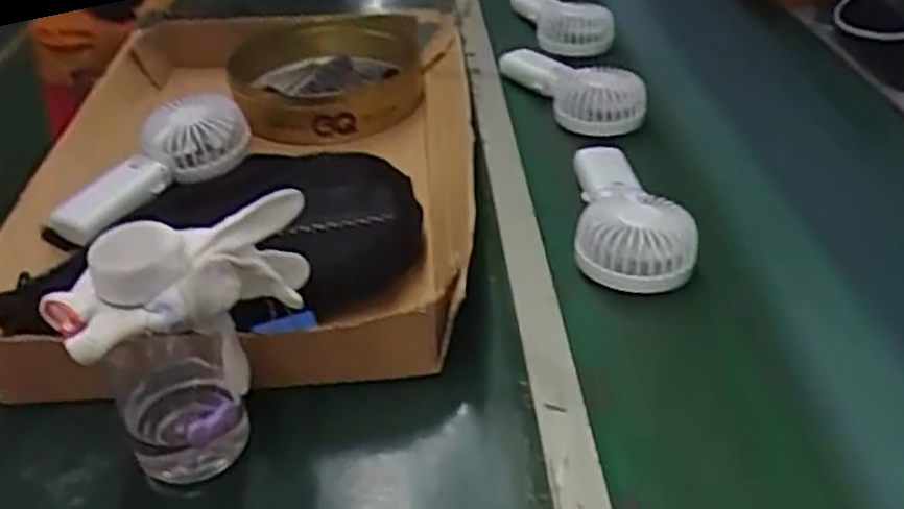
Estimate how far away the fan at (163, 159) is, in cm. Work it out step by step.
Edge pixels: (44, 225), (247, 120)
True size ~ 18.3 cm
Apparent size = sqrt((247 - 44)**2 + (225 - 120)**2) = 229 px
Focal length ~ 810 px
Distance = focal length * true size / apparent size = 810 * 18.3 / 229 = 64.7 cm
